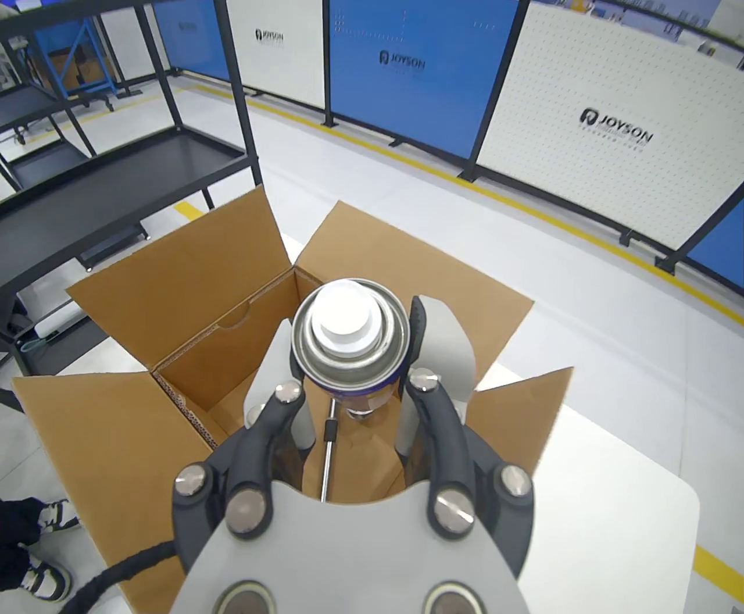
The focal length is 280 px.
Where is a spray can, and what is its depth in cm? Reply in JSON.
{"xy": [352, 329], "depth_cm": 8.4}
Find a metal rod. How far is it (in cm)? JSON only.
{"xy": [329, 461], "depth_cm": 40.0}
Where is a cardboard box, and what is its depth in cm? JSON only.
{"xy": [200, 303], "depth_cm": 33.7}
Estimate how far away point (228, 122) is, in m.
2.504
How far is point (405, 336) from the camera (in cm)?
9.6
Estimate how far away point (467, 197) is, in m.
1.989
